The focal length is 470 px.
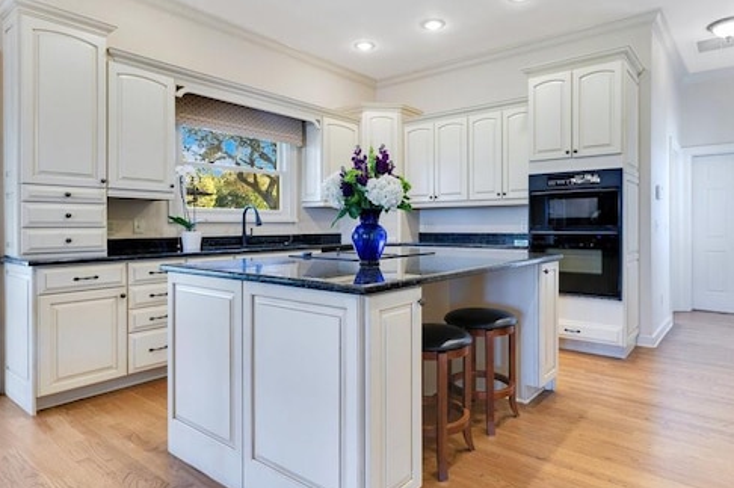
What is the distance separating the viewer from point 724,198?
5.48 m

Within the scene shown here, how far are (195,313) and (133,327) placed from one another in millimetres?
1402

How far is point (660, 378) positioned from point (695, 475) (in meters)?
1.42

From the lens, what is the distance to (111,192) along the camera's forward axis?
330 cm

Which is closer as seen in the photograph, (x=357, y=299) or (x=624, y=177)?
(x=357, y=299)

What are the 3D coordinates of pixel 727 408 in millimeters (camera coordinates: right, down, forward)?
(2132, 973, 2643)

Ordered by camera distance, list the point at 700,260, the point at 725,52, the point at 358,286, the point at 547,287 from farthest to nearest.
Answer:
1. the point at 700,260
2. the point at 725,52
3. the point at 547,287
4. the point at 358,286

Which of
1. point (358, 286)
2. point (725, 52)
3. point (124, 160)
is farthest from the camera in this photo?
point (725, 52)

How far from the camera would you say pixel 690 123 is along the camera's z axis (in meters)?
5.50

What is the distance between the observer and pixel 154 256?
3.31 metres

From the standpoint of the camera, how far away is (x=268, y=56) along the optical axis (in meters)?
4.69

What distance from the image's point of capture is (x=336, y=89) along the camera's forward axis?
5.41 metres

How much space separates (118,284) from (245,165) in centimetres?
191

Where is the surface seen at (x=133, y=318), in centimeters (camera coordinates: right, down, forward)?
(-154, 49, 323)

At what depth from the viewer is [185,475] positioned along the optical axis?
2.09 m

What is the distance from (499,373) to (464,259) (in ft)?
2.66

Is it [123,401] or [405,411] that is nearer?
[405,411]

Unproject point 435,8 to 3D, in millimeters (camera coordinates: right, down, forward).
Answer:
(591, -2003, 3900)

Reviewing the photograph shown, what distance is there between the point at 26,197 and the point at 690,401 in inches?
166

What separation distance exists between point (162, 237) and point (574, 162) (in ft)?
11.4

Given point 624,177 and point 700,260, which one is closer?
point 624,177

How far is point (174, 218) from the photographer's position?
391 centimetres

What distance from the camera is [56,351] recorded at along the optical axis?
114 inches
